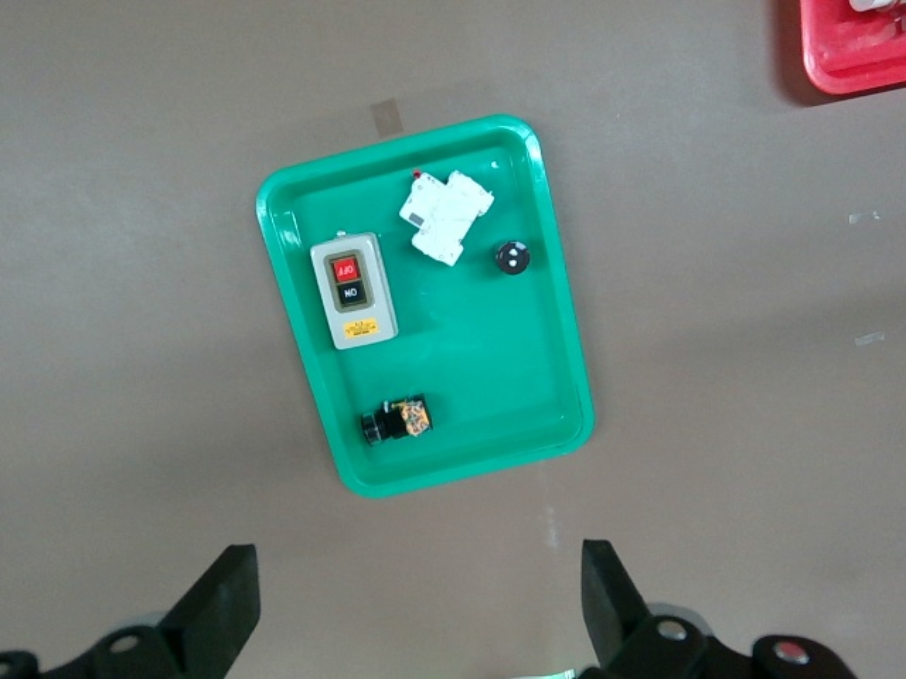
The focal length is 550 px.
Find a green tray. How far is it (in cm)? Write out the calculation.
Pixel: (524, 410)
Opposite edges: (389, 141), (469, 476)
Size in the image = sqrt((469 - 389)^2 + (476 - 141)^2) = 344 px
True size: about 33.4 cm
Depth = focal length * true size / size in the image = 550 * 33.4 / 344 = 53.4 cm
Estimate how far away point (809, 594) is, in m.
0.633
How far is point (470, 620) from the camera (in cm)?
63.0
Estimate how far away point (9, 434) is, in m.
0.565
